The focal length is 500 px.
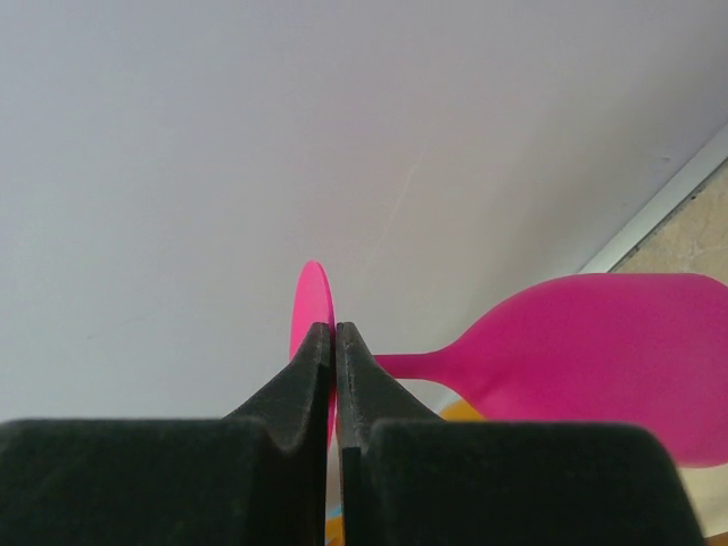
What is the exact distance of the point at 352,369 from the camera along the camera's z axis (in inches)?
4.04

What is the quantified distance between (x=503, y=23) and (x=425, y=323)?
0.946 feet

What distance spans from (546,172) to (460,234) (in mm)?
80

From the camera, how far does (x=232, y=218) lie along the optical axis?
32.7 cm

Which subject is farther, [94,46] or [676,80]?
[676,80]

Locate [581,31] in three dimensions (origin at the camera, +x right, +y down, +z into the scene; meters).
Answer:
(0.129, -0.144, 0.301)

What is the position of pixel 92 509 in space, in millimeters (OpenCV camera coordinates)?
(-17, 15, 30)

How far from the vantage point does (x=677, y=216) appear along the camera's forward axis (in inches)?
16.68

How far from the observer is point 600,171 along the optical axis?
15.93 inches

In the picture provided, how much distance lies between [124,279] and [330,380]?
11.14 inches

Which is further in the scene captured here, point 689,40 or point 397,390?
point 689,40

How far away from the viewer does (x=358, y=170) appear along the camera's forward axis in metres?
0.33

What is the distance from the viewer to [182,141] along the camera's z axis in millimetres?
279

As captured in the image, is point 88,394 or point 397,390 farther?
point 88,394

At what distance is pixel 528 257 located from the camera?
46.4 cm

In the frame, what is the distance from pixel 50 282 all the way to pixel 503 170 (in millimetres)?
329

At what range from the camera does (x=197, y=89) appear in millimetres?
261

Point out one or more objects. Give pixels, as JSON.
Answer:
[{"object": "pink wine glass", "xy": [621, 358]}]
